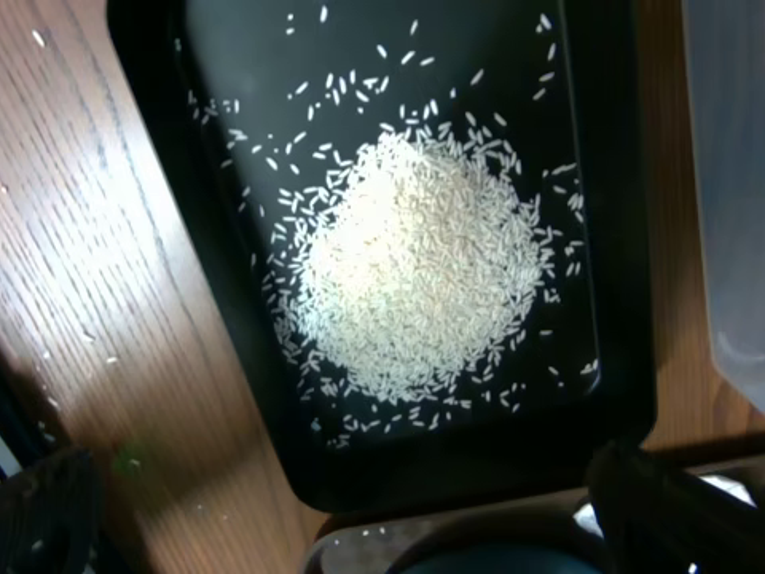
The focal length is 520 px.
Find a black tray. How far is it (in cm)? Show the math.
Location: (204, 48)
Opposite edges: (199, 257), (645, 234)
Size in pixels = sqrt((645 - 199)^2 + (257 - 234)^2) = 447 px
Real size: about 19.7 cm
Distance from the camera = focal length * real size / size in pixels = 520 * 19.7 / 447 = 22.9 cm
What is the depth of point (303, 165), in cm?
24.5
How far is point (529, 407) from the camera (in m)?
0.296
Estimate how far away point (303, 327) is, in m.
0.279
